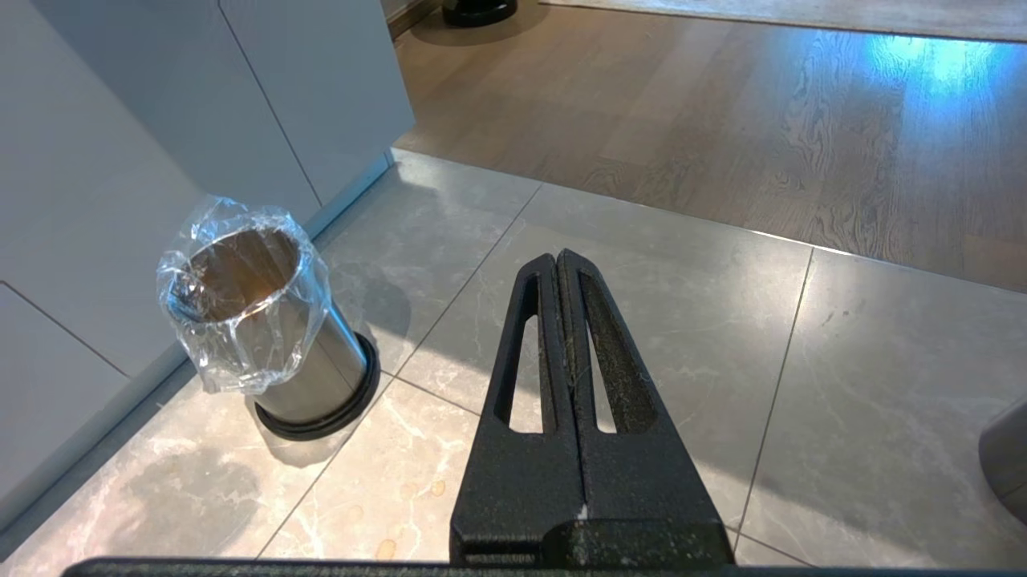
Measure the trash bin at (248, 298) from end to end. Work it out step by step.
Real size ≈ 40.4 cm
Edge pixels: (196, 210), (328, 433)
Apparent size = √((328 - 196)² + (433 - 210)²) = 259 px
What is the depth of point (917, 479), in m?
0.69
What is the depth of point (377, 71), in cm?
109.5
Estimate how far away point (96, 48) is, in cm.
68.5
